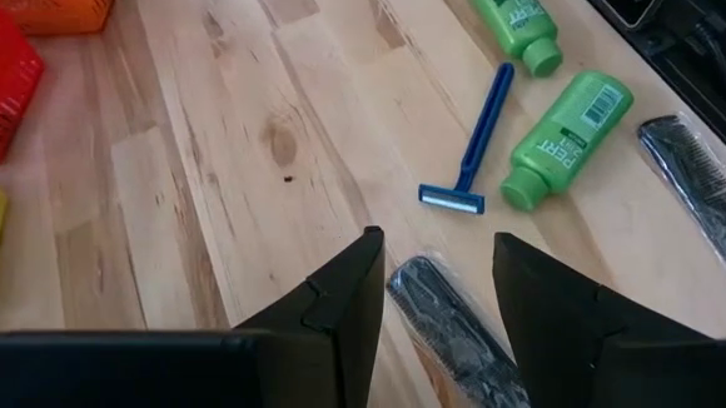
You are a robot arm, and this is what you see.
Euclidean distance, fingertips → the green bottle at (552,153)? 15.3 cm
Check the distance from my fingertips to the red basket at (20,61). 36.7 cm
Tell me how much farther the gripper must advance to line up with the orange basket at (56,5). 23.1 cm
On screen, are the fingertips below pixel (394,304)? no
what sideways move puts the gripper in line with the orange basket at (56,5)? left 26.9 cm
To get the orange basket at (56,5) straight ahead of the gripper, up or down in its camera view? up
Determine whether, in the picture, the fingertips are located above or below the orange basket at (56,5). below
